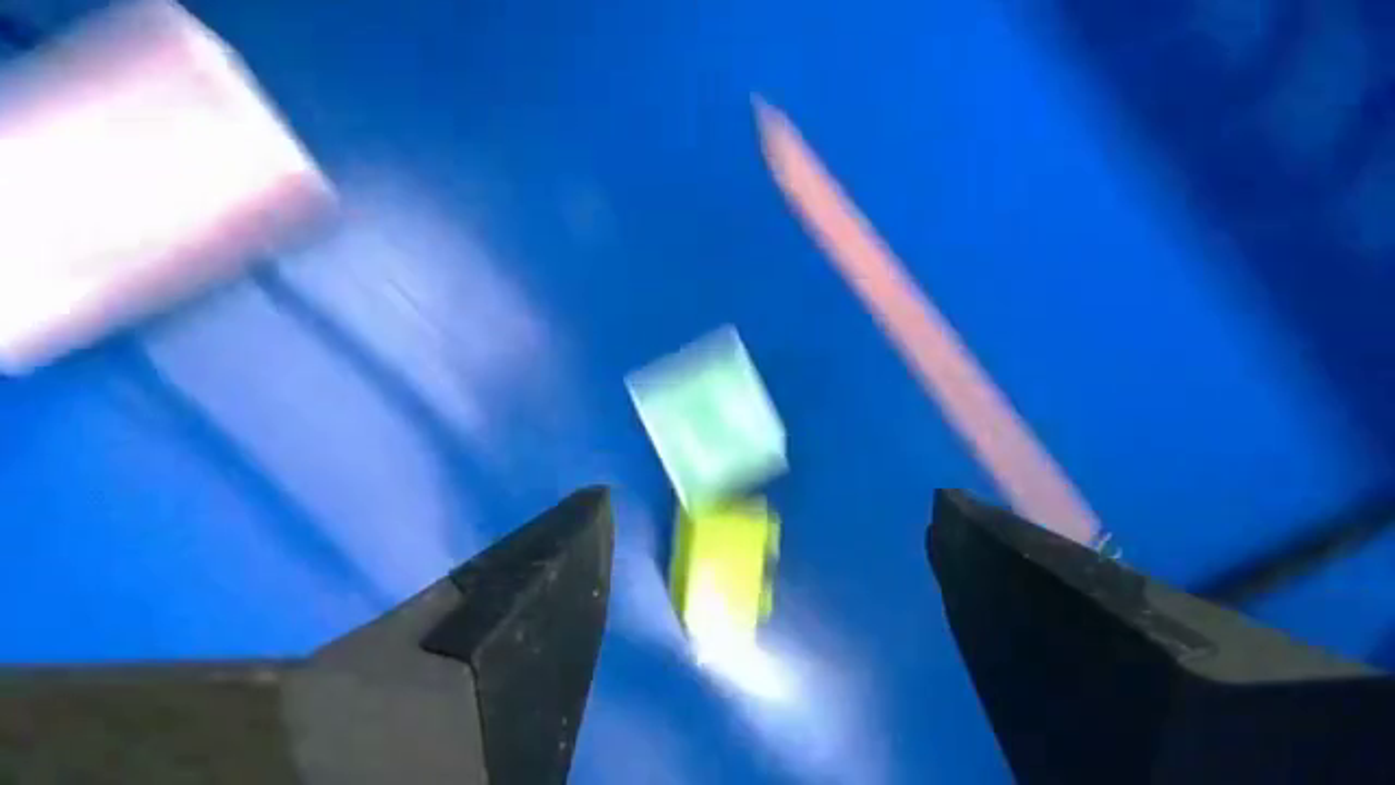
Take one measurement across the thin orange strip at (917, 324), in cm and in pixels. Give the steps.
Physical size ≈ 1.8 cm
Edges: (893, 343), (937, 310)
Size in pixels = √((937 − 893)² + (343 − 310)²) = 55 px
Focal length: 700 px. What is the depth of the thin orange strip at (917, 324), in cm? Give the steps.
Depth = focal length × physical size ÷ size in pixels = 700 × 1.8 ÷ 55 = 22.9 cm
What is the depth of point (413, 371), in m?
0.205
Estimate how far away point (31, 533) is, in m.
0.190
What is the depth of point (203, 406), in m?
0.196
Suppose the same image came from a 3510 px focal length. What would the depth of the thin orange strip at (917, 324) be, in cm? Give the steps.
Depth = focal length × physical size ÷ size in pixels = 3510 × 1.8 ÷ 55 = 114.9 cm
